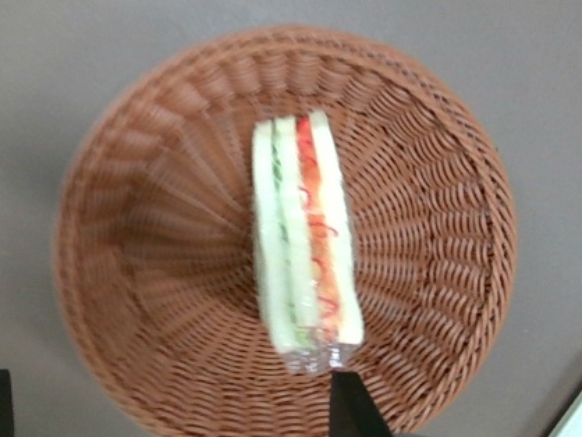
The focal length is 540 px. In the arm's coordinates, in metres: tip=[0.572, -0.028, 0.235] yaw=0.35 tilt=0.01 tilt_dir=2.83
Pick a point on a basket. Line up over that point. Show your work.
Basket: pixel (184, 241)
Going straight down, the gripper lands at: (199, 229)
Gap right in the image ≈ -0.011 m
Gap up in the image ≈ -0.009 m
Image right, in the arm's axes = (cos(yaw), sin(yaw)) = (cos(0.35), sin(0.35)) = (0.939, 0.343)
Image up, in the arm's axes = (-sin(yaw), cos(yaw)) = (-0.343, 0.939)
Move = gap right × image right + gap up × image up = -0.011 × (0.939, 0.343) + (-0.009) × (-0.343, 0.939) = (-0.007, -0.012) m
Goal = tip + move = (0.572, -0.028) + (-0.007, -0.012) = (0.565, -0.040) m
Distance to move = √((-0.007)² + (-0.012)²) = 0.014 m
Lined up before the move (within 0.02 m)? 0.014 < 0.02, so yes
